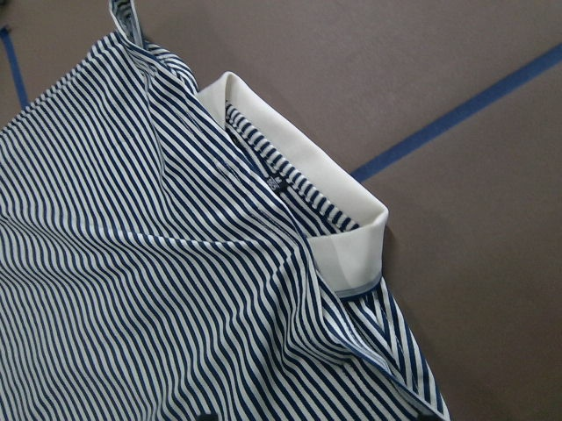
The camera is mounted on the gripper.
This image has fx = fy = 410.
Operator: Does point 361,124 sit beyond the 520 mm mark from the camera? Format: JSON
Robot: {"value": false}
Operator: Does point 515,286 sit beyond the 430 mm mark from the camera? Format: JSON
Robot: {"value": false}
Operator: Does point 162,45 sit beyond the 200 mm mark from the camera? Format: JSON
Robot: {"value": true}
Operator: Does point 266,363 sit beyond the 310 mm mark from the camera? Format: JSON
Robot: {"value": false}
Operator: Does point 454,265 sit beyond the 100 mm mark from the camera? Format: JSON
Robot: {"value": true}
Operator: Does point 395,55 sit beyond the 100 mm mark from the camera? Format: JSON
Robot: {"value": true}
